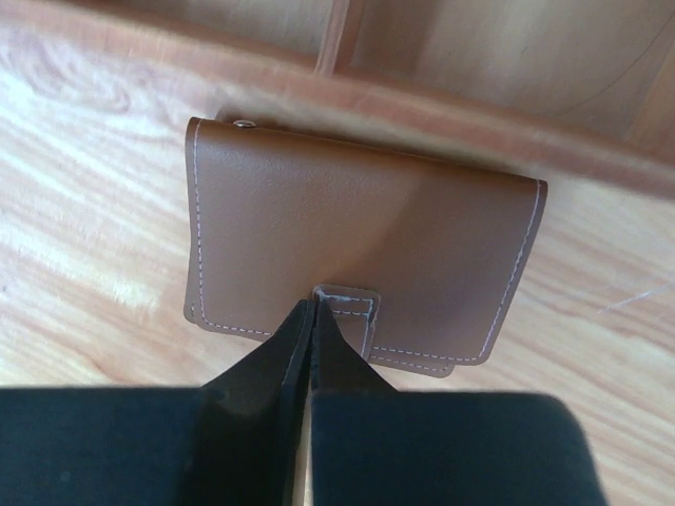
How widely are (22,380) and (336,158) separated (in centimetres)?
18.3

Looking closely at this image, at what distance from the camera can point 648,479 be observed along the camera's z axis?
0.189 metres

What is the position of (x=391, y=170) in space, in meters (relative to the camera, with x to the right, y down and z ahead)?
(0.015, -0.023, 0.126)

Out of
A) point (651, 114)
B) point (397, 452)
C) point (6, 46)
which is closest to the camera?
point (397, 452)

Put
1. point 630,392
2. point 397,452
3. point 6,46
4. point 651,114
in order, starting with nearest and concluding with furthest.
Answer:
point 397,452, point 651,114, point 6,46, point 630,392

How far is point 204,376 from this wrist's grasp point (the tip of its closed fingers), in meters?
0.072

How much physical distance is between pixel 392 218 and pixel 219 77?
61 mm

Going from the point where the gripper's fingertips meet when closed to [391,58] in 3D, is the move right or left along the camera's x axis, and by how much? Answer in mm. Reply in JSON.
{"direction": "right", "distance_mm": 23}

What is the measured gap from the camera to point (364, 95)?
90mm

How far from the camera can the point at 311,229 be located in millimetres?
134

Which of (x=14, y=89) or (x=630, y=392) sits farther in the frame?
(x=630, y=392)

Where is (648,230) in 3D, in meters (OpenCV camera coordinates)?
(0.099, -0.007, 0.145)

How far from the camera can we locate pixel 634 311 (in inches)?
6.19

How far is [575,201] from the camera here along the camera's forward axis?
143 mm

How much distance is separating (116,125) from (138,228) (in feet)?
0.120

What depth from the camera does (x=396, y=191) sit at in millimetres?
127

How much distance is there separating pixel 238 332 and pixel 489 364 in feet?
0.310

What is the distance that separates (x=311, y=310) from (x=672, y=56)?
0.385ft

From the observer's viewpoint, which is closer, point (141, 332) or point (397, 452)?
point (397, 452)

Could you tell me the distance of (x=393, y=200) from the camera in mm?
128

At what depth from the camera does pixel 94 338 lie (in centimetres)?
18.8

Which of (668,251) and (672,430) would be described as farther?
(672,430)

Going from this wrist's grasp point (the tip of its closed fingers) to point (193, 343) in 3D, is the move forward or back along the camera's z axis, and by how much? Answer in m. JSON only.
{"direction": "forward", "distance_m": 0.035}

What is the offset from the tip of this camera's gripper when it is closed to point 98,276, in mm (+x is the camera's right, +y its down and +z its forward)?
(-85, -9, 26)

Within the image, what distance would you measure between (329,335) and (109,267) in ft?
0.353

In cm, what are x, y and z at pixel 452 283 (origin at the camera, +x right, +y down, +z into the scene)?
(3.5, 0.9, 13.8)

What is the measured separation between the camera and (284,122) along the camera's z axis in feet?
0.467
